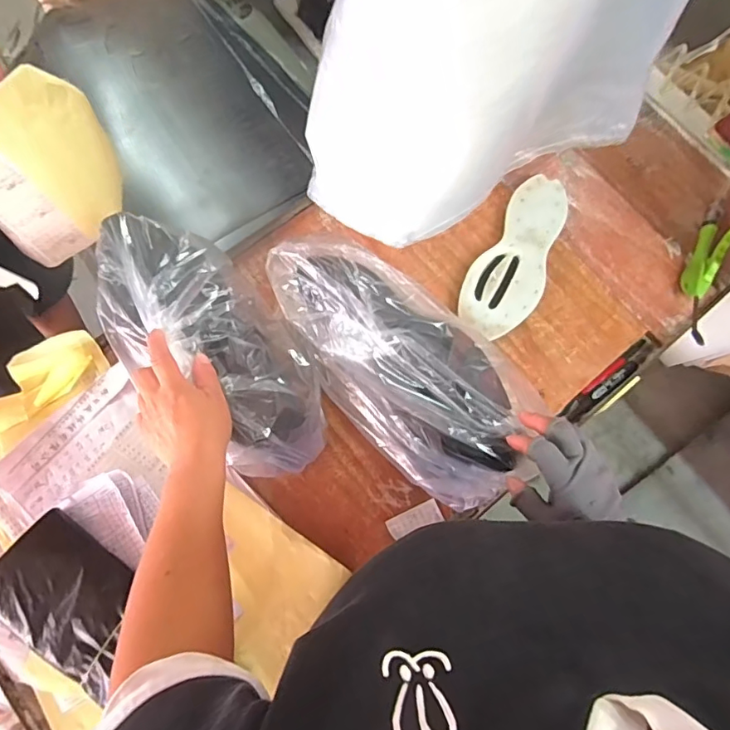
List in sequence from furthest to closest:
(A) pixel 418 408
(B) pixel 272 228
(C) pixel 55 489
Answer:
(B) pixel 272 228 > (C) pixel 55 489 > (A) pixel 418 408

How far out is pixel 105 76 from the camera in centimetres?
134.0

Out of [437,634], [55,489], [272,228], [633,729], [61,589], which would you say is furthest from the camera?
[272,228]

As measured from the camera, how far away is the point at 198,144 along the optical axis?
1275mm

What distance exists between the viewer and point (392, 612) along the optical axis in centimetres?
24.5

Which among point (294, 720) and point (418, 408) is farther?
point (418, 408)

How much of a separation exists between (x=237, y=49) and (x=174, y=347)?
1.18 meters

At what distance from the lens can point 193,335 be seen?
0.49m

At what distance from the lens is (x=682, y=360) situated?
1.47m

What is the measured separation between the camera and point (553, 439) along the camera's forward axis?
44.8cm

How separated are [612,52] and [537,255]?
0.40 m

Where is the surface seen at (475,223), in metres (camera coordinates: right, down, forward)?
(0.165, -0.208, 0.794)

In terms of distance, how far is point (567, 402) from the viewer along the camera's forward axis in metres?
0.71

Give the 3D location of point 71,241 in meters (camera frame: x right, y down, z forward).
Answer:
(-0.422, -0.173, 0.745)

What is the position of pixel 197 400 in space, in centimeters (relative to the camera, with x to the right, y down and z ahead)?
(-14.8, 3.3, 44.9)

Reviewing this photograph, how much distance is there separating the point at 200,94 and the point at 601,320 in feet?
3.62

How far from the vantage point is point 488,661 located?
215 mm

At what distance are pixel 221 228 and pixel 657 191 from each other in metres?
0.86

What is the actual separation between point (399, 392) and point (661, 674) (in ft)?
1.03

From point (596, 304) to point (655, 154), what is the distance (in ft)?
1.00

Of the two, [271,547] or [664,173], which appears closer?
[271,547]

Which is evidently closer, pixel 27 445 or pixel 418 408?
pixel 418 408

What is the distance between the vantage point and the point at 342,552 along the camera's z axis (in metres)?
0.62
